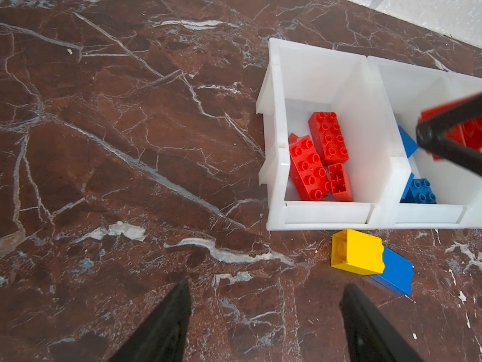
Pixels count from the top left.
After a 7 centimetres push forward along its pointing axis, is the end effector still shy of the yellow lego located at (357, 248)?
Yes
In which direction and by how much should the end effector translate sideways to align with the blue lego located at (395, 278)? In centimeters, please.
right 13.5
How far ahead, along the approach direction, is the blue lego located at (395, 278) from the gripper fingers? In centimeters, please. Digits only.
10.9
gripper has to go left to reach the yellow lego located at (357, 248)?
No
